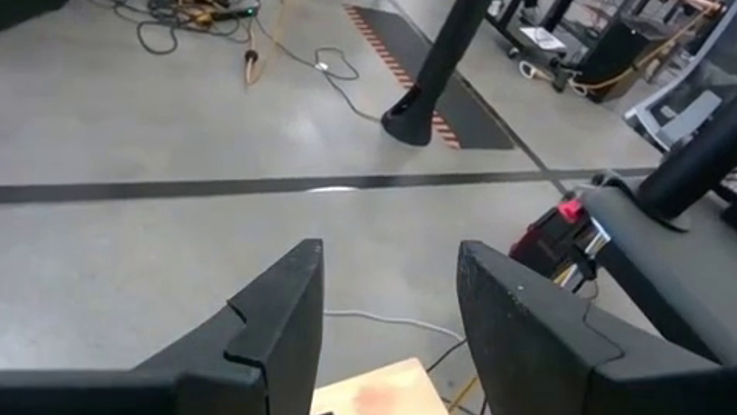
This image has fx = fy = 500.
<question>Based on this photo, what's the distance between point [8, 89] and point [417, 10]? [m]</question>
<answer>About 2.68 metres, straight-line.</answer>
<question>Estimate how far from the lens point [8, 89] is. [m]</question>
<answer>Looks like 1.67 metres.</answer>
<question>Which is the more faraway one, point [171, 116] or point [417, 10]?</question>
<answer>Point [417, 10] sits farther back.</answer>
<question>How far off is point [420, 37] from whoever took this picture? [m]</question>
<answer>Point [420, 37] sits about 3.28 metres away.</answer>
<question>Range to point [185, 268]? [m]</question>
<answer>1.43 metres or so.</answer>
<question>depth from camera for point [353, 62]
[m]</question>
<answer>It's 2.72 metres away.</answer>
<question>Give the depth of point [722, 31] relative to the camera. [m]</question>
<answer>Around 2.06 metres.</answer>
<question>How far off is point [353, 62] from point [171, 116]? [m]</question>
<answer>1.17 metres or so.</answer>
